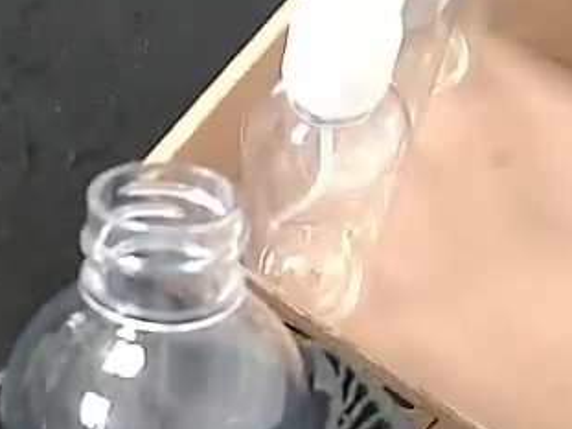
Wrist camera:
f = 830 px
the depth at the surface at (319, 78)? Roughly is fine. In camera coordinates, the surface at (319, 78) has a depth of 18 centimeters.
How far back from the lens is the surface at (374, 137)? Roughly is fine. The surface at (374, 137) has a depth from the camera of 20 centimeters.
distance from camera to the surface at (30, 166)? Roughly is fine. The camera's distance to the surface at (30, 166) comes out to 30 centimeters.
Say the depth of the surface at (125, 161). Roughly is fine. The range from the camera to the surface at (125, 161) is 30 centimeters.
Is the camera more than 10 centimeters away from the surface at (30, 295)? yep
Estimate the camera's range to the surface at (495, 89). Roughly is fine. The range from the camera to the surface at (495, 89) is 31 centimeters.
